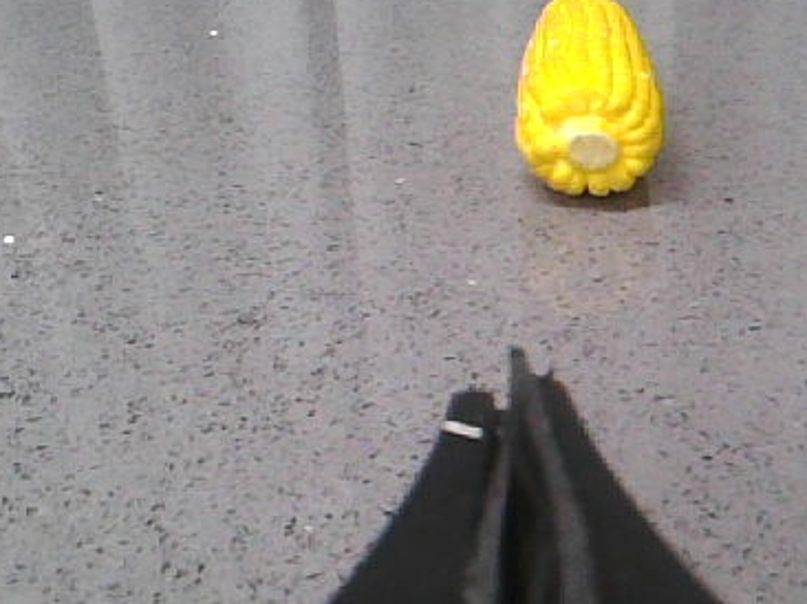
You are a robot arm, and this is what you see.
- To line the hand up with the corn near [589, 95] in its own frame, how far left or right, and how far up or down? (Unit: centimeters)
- Right by 2.7 centimetres and down by 3.1 centimetres
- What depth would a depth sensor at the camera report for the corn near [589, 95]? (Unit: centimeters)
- 36.0 centimetres
